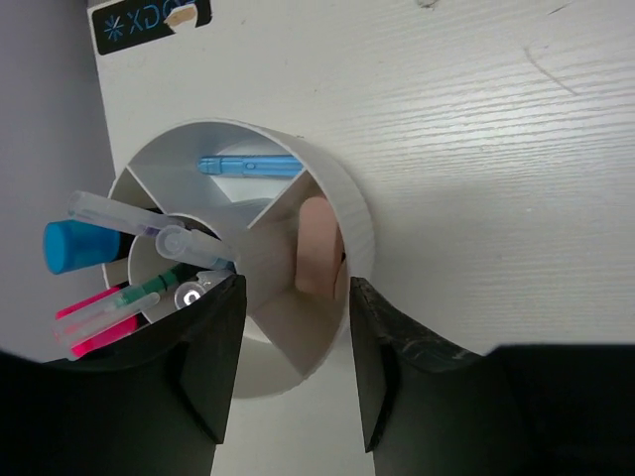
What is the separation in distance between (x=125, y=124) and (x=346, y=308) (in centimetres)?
25.5

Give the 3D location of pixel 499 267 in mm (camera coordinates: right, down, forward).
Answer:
(119, 16, 243)

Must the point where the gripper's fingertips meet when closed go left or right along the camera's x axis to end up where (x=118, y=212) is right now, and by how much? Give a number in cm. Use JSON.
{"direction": "left", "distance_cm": 7.0}

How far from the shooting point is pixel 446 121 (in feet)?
0.79

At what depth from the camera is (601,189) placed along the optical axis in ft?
0.72

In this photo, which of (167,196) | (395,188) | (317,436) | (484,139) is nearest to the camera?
(167,196)

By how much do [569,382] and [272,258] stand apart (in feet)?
0.57

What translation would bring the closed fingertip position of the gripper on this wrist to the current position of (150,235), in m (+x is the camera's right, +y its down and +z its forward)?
(-0.062, -0.019, 0.015)

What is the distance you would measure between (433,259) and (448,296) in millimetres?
26

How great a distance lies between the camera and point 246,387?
0.723ft

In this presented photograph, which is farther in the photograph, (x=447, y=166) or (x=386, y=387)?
(x=447, y=166)

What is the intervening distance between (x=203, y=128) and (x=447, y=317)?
19.2 centimetres

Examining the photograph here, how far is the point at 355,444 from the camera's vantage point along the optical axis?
11.71 inches

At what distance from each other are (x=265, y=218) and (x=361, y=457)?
0.21 m

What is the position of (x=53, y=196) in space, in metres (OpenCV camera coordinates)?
(-0.216, -0.038, 0.324)

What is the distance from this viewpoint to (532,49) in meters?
0.22

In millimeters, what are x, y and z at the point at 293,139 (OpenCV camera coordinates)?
(-9, -56, 211)

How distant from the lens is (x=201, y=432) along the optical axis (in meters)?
0.09

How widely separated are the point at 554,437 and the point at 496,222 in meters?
0.23

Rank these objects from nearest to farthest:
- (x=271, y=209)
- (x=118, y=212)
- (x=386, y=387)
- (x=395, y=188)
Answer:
1. (x=386, y=387)
2. (x=118, y=212)
3. (x=271, y=209)
4. (x=395, y=188)

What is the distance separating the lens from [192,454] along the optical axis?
88mm

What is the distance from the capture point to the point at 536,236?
23.3 cm

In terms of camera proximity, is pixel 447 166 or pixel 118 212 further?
pixel 447 166

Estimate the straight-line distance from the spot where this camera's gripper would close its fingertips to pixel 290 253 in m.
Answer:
0.07

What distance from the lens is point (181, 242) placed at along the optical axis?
0.16 m

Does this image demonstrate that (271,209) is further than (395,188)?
No

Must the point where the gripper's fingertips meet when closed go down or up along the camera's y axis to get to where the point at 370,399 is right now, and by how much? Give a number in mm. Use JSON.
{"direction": "down", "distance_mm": 22}
